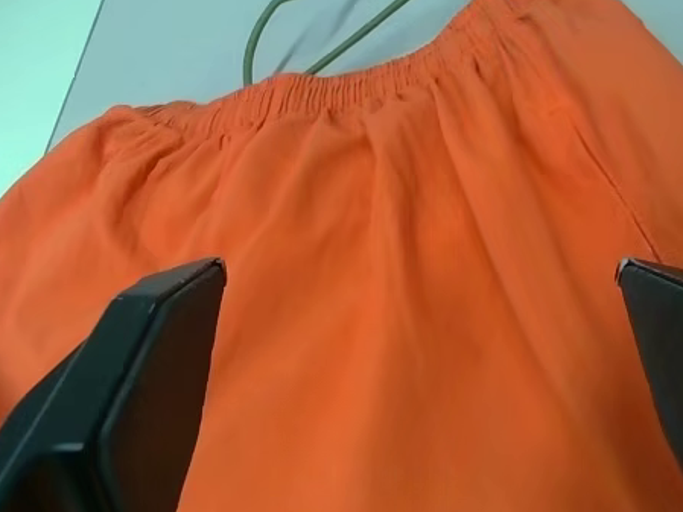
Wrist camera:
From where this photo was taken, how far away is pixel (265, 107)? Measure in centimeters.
29.3 cm
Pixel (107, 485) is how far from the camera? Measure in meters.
0.064 m
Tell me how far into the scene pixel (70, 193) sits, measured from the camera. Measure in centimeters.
31.8 cm
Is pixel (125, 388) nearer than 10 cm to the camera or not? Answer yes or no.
Yes
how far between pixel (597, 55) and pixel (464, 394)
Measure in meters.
0.124 m
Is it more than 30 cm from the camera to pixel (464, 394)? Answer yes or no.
No
